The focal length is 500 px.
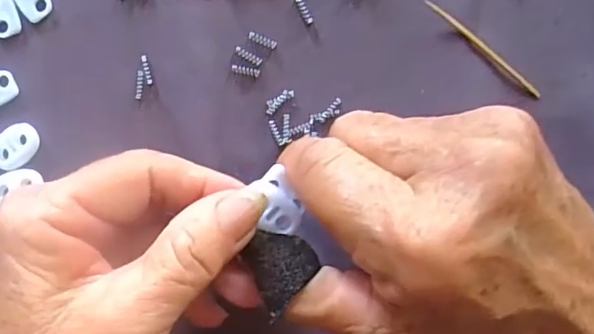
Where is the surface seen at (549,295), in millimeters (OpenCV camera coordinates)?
(61, 32, 134)

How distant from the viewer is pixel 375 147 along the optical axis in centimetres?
14.9

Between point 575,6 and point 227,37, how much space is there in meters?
0.134

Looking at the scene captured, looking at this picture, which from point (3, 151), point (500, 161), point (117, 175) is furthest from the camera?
point (3, 151)

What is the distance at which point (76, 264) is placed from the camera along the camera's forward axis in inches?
5.48

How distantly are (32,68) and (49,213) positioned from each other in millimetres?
92

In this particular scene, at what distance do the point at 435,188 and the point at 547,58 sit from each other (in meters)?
0.115

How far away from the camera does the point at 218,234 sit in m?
0.144

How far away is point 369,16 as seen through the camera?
0.209 meters

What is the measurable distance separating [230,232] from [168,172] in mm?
29

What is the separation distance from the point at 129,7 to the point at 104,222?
98 millimetres

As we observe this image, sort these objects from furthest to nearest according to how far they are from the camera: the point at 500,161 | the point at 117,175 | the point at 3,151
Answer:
the point at 3,151 → the point at 117,175 → the point at 500,161

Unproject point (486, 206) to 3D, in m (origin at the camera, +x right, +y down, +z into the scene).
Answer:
(0.043, 0.010, 0.126)

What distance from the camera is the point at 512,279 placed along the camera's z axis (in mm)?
131

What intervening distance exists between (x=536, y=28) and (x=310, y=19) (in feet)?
0.285

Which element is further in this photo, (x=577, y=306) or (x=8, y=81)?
(x=8, y=81)

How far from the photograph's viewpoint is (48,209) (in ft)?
0.440

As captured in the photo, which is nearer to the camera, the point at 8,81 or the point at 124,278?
the point at 124,278

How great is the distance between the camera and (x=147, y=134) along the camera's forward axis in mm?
202

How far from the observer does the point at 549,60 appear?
217 mm

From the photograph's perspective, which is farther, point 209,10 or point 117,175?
point 209,10

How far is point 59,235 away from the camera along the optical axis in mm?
134

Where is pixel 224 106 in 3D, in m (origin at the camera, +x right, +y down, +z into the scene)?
(-0.031, -0.025, 0.205)
